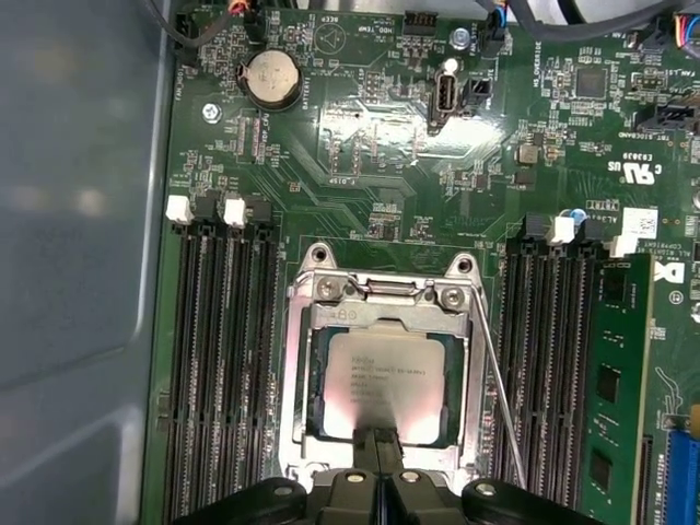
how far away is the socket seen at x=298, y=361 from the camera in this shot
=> Depth: 16.5 centimeters.
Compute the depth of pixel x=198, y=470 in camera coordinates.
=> It's 16.7 centimeters away.
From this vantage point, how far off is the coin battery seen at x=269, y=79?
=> Depth: 16.3 centimeters.
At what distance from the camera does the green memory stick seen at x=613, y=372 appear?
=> 14.6 centimeters from the camera.
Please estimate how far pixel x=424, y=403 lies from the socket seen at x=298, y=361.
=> 5.0 centimeters
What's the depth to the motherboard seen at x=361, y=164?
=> About 16.8 centimeters from the camera.
